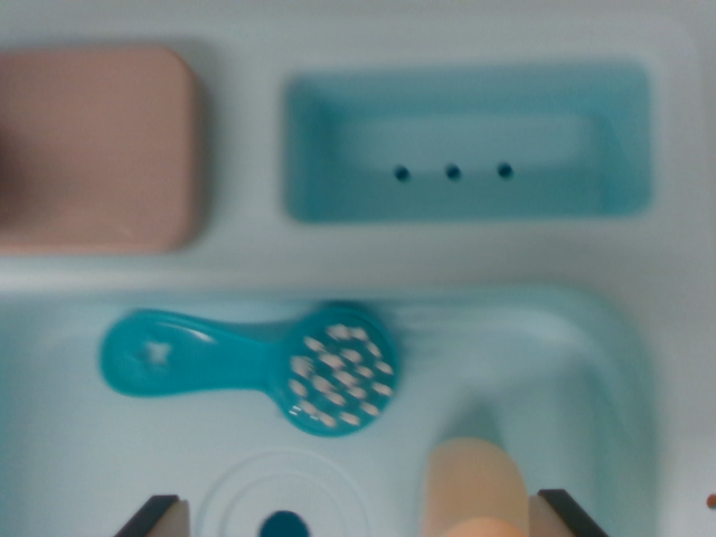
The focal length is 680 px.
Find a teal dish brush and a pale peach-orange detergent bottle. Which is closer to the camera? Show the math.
Teal dish brush: at (257, 369), depth ≈ 22.3 cm
Pale peach-orange detergent bottle: at (478, 487), depth ≈ 17.4 cm
Depths: 17.4 < 22.3
Closer to the camera: pale peach-orange detergent bottle
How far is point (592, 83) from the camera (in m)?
0.186
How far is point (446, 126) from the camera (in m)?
0.211
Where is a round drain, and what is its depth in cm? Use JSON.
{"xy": [282, 503], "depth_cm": 23.3}
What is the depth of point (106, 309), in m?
0.230
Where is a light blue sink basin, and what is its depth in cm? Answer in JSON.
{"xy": [582, 369], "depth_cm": 21.8}
